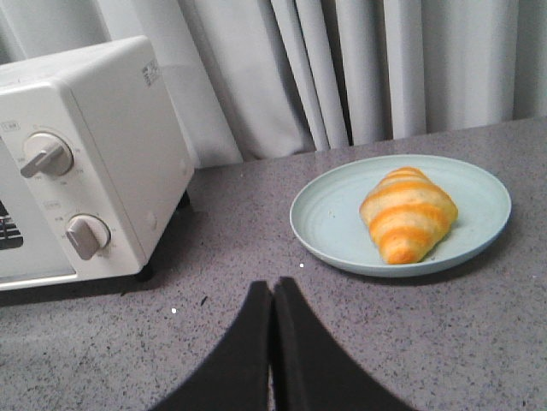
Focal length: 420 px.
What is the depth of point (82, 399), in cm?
31.3
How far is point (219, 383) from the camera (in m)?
0.068
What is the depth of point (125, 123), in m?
0.391
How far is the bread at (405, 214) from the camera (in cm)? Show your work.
True span ≈ 7.5 cm
Opposite edges: (376, 244), (435, 185)
Span in the image = √((435 - 376)² + (244 - 185)²) = 83 px
Depth = focal length × true span / span in the image = 420 × 7.5 / 83 = 38.0 cm
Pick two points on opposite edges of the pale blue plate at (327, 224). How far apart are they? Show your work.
True span ≈ 19.6 cm
Opposite edges: (290, 216), (508, 216)
Span in the image = 508 - 290 = 218 px
